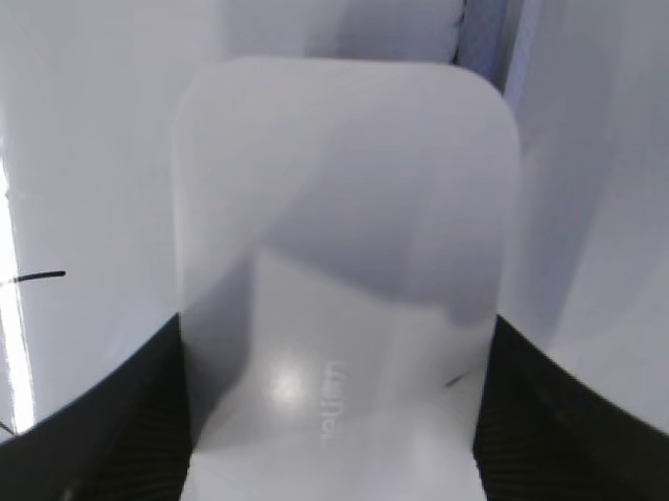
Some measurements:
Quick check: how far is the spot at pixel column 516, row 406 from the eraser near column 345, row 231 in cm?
4

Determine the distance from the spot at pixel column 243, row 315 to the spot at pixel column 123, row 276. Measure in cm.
7

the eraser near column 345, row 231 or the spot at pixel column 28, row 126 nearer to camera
eraser near column 345, row 231

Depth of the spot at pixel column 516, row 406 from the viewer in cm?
9

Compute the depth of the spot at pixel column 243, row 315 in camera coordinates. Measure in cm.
10

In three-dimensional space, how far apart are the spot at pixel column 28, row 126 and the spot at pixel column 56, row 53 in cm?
2

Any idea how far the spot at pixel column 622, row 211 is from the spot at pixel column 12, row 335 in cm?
19

